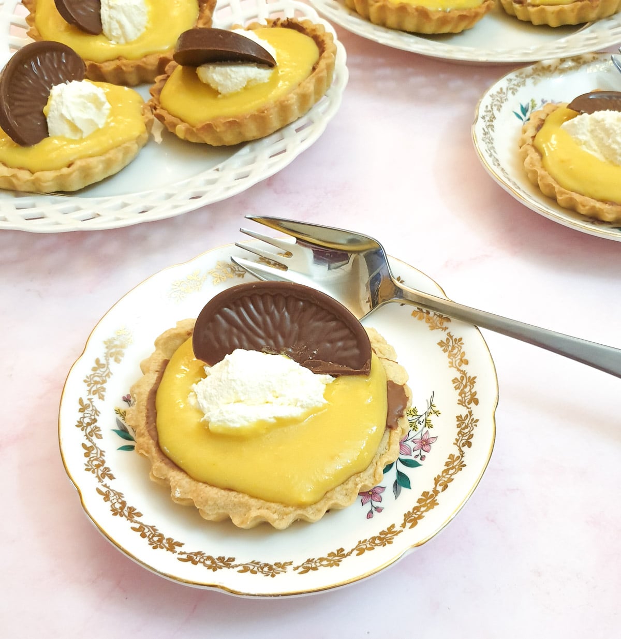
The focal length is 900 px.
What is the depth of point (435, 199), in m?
0.429
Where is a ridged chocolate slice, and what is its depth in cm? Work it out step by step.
Pixel: (283, 328)
Endpoints: (198, 315), (368, 340)
Span in pixels = √((368 - 198)² + (340 - 315)²) = 172 px
Actual span ≈ 6.3 cm
Depth = focal length · actual span / span in pixels = 900 · 6.3 / 172 = 33.0 cm
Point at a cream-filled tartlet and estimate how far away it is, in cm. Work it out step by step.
Pixel: (270, 407)
Endpoints: (128, 422), (410, 393)
Span in pixels = √((410 - 128)² + (422 - 393)²) = 283 px
Actual span ≈ 9.8 cm
Depth = focal length · actual span / span in pixels = 900 · 9.8 / 283 = 31.2 cm
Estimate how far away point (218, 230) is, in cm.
41.8
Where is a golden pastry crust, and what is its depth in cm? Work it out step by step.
Pixel: (235, 499)
Endpoints: (128, 423), (392, 461)
Span in pixels = √((392 - 128)² + (461 - 423)²) = 267 px
Actual span ≈ 9.0 cm
Depth = focal length · actual span / span in pixels = 900 · 9.0 / 267 = 30.3 cm
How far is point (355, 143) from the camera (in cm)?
46.3
